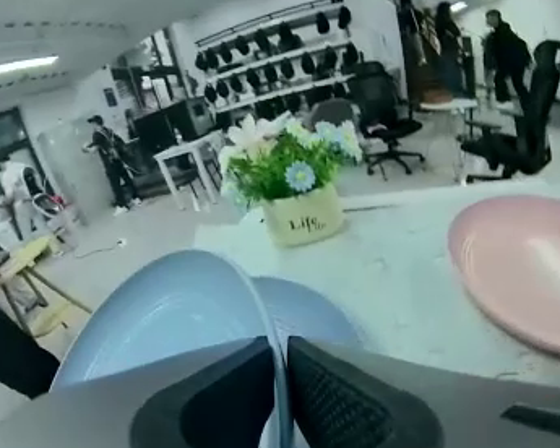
**Question:** Is the spot at pixel <492, 320> or the spot at pixel <224, 81> the nearer one?
a. the spot at pixel <224, 81>
b. the spot at pixel <492, 320>
**Answer:** b. the spot at pixel <492, 320>

**Question:** Which object, the spot at pixel <107, 228> or the spot at pixel <265, 125>, has more distance to the camera?
a. the spot at pixel <107, 228>
b. the spot at pixel <265, 125>
**Answer:** a. the spot at pixel <107, 228>

**Question:** How much distance separates the camera from the spot at pixel <236, 161> in m? Roughly is fine.
**Answer:** 0.3 meters

**Question:** Okay, the spot at pixel <367, 93> versus the spot at pixel <237, 98>: which one's closer to the camera?
a. the spot at pixel <367, 93>
b. the spot at pixel <237, 98>
**Answer:** a. the spot at pixel <367, 93>

